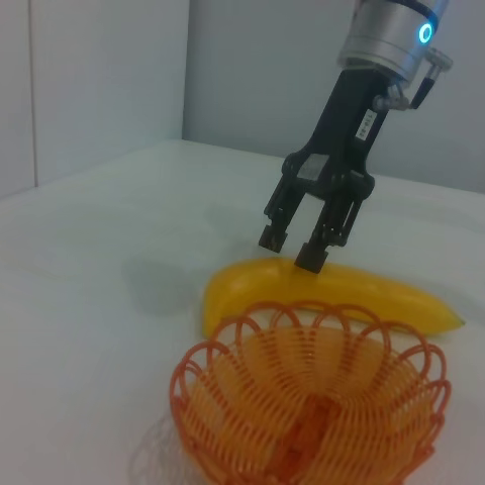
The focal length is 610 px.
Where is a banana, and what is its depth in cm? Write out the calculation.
Location: (368, 293)
Endpoints: (202, 296), (434, 296)
Span in the image = 434 - 202 = 232 px
True span ~ 17.6 cm
Depth = focal length * true span / span in the image = 610 * 17.6 / 232 = 46.3 cm
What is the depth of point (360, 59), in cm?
44.5
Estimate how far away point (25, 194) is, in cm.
71.0
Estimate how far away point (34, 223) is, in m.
0.626
